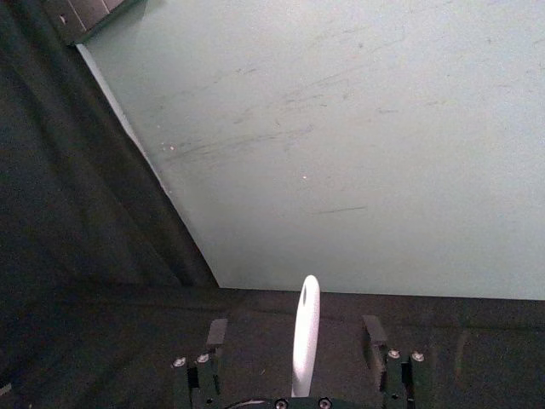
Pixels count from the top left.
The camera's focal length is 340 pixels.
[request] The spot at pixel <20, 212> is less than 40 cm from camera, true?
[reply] no
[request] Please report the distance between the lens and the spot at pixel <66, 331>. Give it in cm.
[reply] roughly 60.6 cm
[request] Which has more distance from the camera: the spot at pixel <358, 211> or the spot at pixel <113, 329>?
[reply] the spot at pixel <358, 211>
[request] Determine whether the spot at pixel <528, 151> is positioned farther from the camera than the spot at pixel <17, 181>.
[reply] no
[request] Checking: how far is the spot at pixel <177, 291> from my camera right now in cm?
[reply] roughly 57.3 cm
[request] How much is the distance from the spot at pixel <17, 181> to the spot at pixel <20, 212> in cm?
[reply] roughly 7.0 cm
